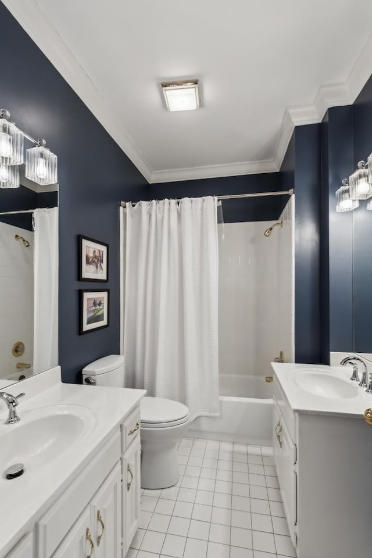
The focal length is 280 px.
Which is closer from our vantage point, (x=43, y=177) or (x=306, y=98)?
(x=43, y=177)

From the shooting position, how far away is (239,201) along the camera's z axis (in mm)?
3119

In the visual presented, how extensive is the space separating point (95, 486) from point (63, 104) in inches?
73.5

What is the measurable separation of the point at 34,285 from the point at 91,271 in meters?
0.56

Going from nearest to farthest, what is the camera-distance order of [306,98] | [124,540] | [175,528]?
[124,540], [175,528], [306,98]

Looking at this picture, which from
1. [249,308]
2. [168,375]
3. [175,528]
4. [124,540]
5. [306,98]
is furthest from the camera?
[249,308]

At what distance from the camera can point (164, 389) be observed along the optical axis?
7.68ft

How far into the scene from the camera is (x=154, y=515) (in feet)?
5.20

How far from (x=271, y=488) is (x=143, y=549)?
2.85ft

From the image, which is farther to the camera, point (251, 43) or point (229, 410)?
point (229, 410)

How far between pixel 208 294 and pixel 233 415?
100 cm

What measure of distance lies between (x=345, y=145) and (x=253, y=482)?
233 centimetres

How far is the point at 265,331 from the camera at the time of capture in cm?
306

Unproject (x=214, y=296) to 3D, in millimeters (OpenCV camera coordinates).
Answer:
(237, 146, 2324)

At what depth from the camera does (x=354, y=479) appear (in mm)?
1209

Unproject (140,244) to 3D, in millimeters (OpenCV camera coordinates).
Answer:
(-398, -297, 2459)

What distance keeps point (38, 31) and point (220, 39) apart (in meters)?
0.91

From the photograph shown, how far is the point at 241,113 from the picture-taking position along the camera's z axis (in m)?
2.13

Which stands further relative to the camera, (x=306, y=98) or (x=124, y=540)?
(x=306, y=98)

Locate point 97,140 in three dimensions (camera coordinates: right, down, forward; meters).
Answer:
(-0.63, -0.98, 2.01)

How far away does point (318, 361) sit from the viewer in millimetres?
2090

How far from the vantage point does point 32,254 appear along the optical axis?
136 cm

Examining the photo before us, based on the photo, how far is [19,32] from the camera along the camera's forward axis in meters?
1.29
